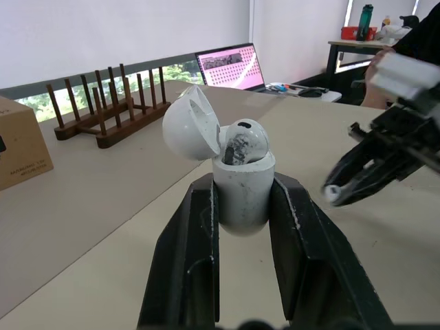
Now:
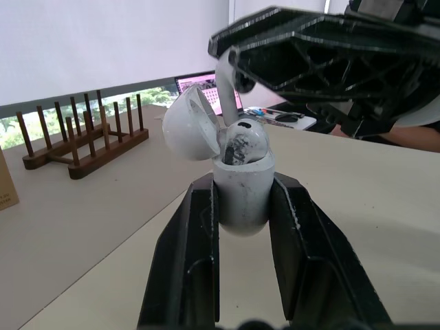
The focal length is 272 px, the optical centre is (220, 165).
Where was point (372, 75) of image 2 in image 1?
moved
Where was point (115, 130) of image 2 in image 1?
[139, 103]
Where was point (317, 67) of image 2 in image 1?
moved
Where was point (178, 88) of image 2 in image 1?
[199, 64]
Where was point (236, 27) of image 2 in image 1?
moved
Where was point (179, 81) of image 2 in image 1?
[199, 57]
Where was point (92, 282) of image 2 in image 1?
[123, 236]
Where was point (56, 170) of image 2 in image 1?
[84, 141]
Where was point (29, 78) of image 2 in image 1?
[56, 56]
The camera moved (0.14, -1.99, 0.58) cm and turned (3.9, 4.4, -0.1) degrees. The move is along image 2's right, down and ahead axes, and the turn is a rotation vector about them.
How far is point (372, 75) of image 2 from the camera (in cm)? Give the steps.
In image 1: it moved, so can't triangulate
Depth by eye: about 9.1 cm
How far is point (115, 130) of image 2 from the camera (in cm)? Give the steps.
In image 1: (139, 103)
Lens distortion: small
Without the rotation = (139, 103) rotated by (-3.9, -4.4, 0.1) degrees = (117, 121)
Shift in y = 121 - 130 = -9 px, too small to triangulate
Depth by eye: about 57.8 cm
